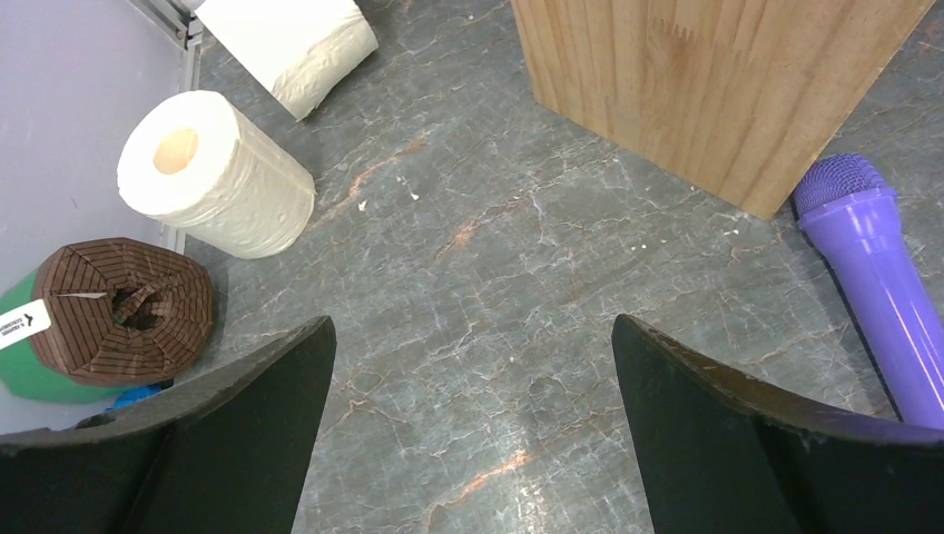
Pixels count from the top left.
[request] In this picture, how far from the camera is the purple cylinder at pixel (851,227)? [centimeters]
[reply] 27.1 centimeters
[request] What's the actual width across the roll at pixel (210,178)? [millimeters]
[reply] 95 millimeters
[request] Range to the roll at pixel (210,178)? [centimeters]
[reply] 32.7 centimeters
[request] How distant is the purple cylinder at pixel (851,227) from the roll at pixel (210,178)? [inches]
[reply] 15.8 inches
